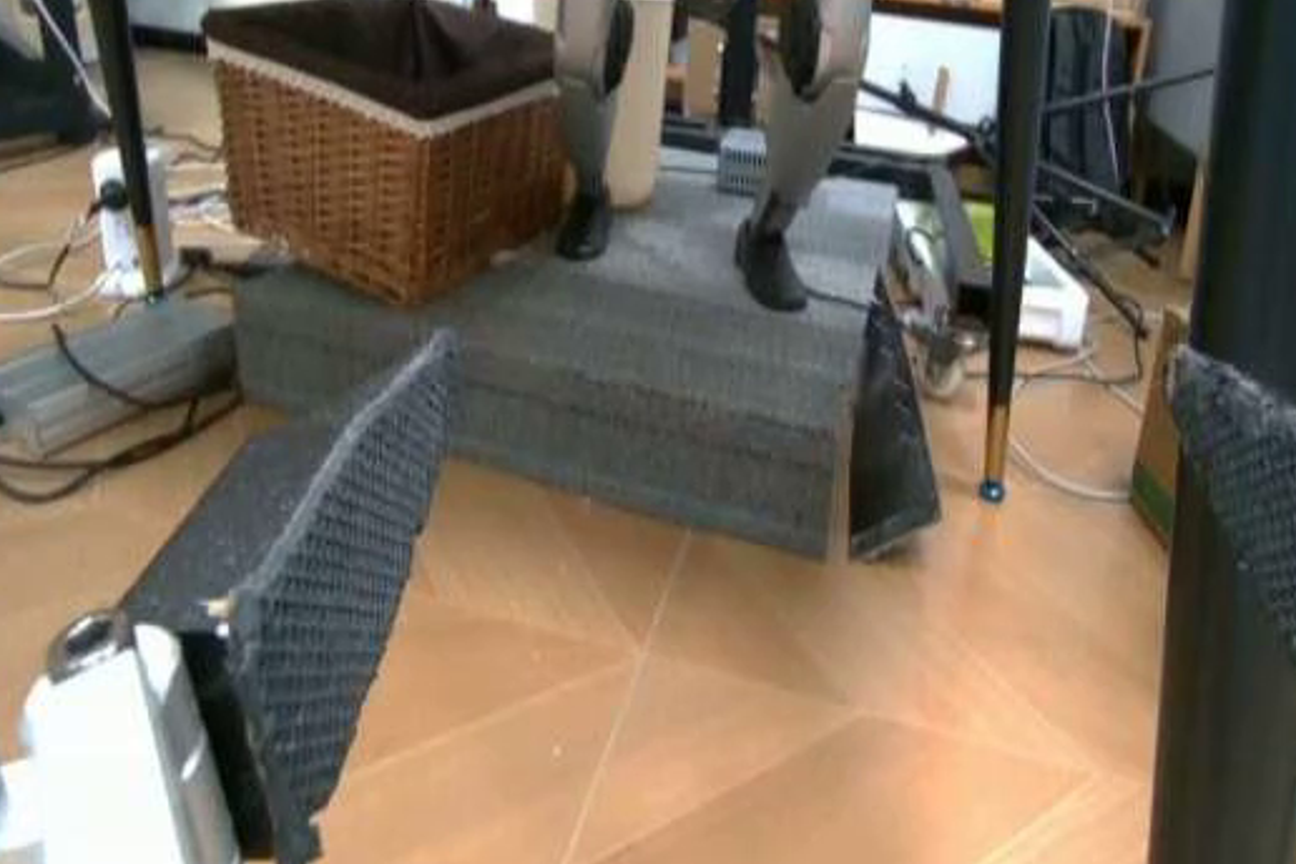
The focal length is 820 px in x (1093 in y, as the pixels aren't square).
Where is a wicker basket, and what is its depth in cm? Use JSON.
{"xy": [398, 204], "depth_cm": 95.7}
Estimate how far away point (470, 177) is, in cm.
102.6
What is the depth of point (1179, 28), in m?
1.825
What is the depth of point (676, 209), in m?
1.410
